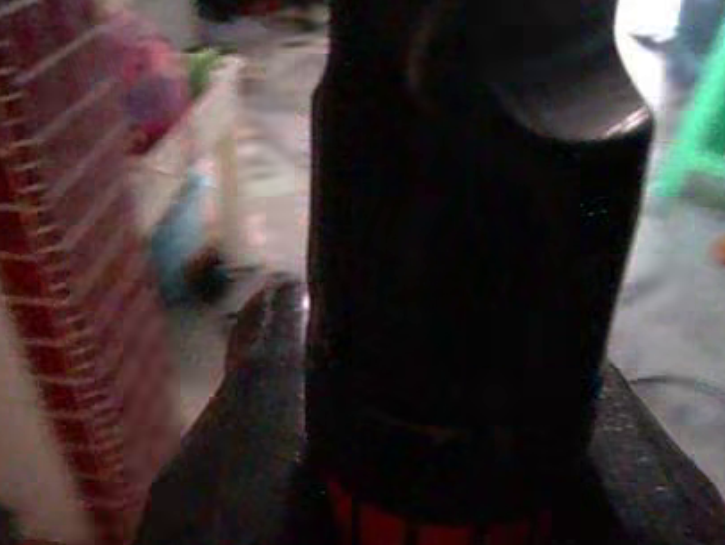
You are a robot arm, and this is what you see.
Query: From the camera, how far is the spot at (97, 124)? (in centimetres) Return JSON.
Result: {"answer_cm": 65.9}
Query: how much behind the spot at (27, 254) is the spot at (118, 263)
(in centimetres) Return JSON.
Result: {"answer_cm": 10.8}
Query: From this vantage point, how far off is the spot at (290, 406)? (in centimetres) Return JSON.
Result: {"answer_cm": 6.5}
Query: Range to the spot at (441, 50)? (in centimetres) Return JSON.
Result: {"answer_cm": 6.1}
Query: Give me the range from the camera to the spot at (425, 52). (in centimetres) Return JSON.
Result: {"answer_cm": 6.1}
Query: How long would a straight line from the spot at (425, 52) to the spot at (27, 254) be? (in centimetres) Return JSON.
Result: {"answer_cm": 61.6}
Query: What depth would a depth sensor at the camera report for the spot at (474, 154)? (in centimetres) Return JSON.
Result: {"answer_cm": 6.1}
